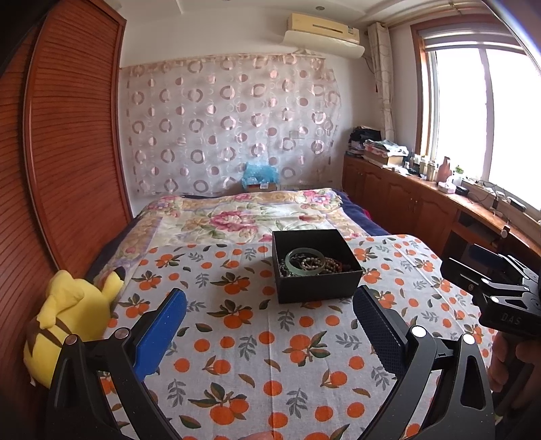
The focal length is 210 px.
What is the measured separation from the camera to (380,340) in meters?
0.072

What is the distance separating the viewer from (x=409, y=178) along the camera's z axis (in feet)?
4.315

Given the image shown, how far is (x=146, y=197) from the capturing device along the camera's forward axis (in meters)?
1.981

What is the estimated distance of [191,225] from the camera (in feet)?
3.750

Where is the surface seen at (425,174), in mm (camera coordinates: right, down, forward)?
(1350, -487, 1392)

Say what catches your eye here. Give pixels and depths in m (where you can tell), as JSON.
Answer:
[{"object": "orange-print cloth", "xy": [257, 342], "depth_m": 0.246}, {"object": "floral quilt", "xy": [243, 216], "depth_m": 1.244}, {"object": "yellow plush toy", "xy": [71, 321]}, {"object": "pale green bangle", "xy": [305, 260]}, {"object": "black open box", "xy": [315, 282], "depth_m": 0.285}, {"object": "wooden wardrobe", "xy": [67, 152]}]

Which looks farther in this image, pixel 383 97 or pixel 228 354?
pixel 383 97

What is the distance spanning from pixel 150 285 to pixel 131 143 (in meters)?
2.085

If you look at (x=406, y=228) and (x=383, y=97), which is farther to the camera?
(x=383, y=97)

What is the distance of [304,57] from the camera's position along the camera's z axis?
1.592 m

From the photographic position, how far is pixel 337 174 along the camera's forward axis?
227.6cm

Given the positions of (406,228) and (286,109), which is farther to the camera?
(286,109)

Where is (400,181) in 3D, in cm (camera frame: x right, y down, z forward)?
(105.5, -39.5, 141.1)

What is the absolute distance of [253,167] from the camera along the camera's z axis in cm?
210.7

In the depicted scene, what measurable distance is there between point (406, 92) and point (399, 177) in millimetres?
1020

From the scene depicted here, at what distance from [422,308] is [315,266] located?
0.214 metres

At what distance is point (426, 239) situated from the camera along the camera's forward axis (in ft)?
3.919

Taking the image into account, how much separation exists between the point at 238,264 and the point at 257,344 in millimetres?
174
